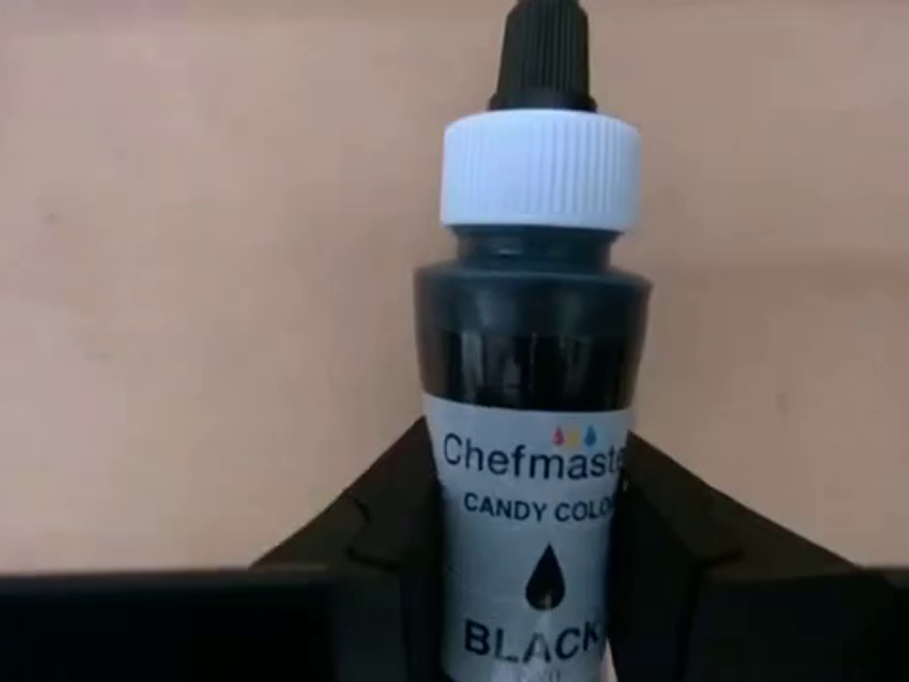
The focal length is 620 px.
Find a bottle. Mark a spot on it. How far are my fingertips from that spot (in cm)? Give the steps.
Where the fingertips would meet: pixel (517, 441), depth ≈ 10.9 cm
Bottle: pixel (529, 311), depth ≈ 7.3 cm
Ahead = object depth − fingertip depth = 7.3 − 10.9 = -3.6 cm
Right of the fingertips ≈ -0.2 cm
Down from the fingertips ≈ -2.1 cm
Straight-line distance = √(ahead² + right² + down²) = √((-3.6)² + (-0.2)² + (-2.1)²) = 4.2 cm
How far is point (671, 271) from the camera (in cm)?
10.7
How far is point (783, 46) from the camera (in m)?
0.10
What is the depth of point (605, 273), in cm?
7.6
